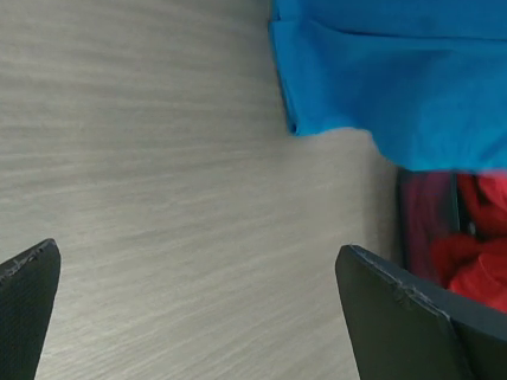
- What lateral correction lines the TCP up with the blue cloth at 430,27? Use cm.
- Right by 14.5 cm
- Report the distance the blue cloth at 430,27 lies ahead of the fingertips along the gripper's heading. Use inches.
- 7.5 in
